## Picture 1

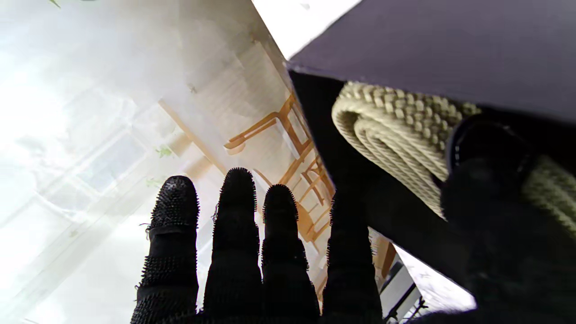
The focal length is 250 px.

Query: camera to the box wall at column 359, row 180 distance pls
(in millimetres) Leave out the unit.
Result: 190
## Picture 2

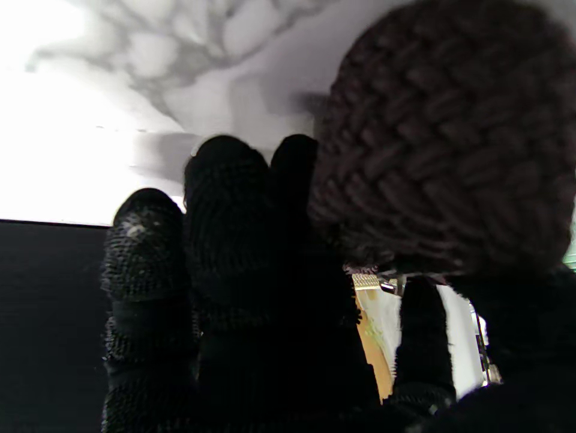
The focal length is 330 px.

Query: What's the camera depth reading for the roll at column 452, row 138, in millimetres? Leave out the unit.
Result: 51
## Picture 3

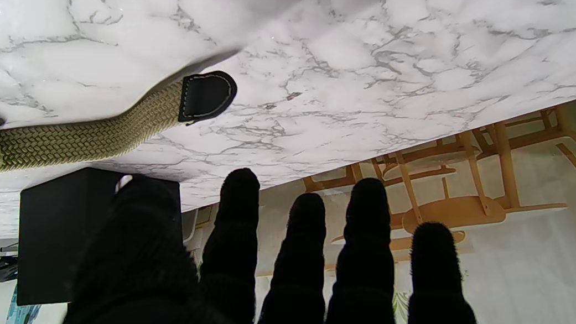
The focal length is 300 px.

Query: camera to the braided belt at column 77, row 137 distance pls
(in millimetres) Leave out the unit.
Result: 241
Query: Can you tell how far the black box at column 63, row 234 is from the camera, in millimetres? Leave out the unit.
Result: 342
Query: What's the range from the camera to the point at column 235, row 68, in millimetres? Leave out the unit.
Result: 201
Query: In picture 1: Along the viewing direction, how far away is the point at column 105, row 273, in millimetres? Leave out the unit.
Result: 402
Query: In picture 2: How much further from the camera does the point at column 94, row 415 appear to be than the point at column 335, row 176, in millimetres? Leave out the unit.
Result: 73
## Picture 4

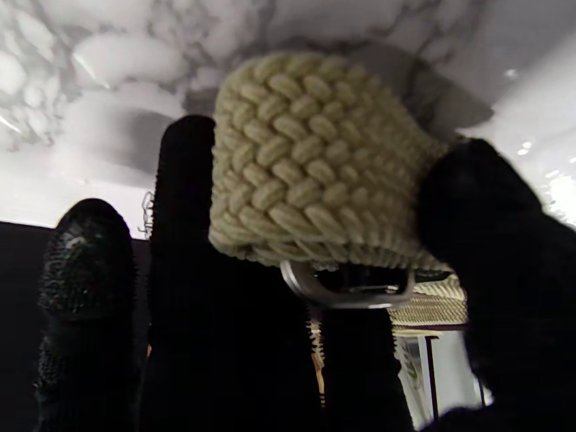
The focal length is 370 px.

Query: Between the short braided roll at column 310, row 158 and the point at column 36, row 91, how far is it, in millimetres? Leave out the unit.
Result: 63
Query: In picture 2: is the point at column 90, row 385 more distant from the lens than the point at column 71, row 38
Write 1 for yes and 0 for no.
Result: 1
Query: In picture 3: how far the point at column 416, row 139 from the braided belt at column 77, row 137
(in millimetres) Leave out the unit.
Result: 393
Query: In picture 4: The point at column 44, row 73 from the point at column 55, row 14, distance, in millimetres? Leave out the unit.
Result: 17
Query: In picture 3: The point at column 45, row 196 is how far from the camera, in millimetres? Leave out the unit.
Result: 368
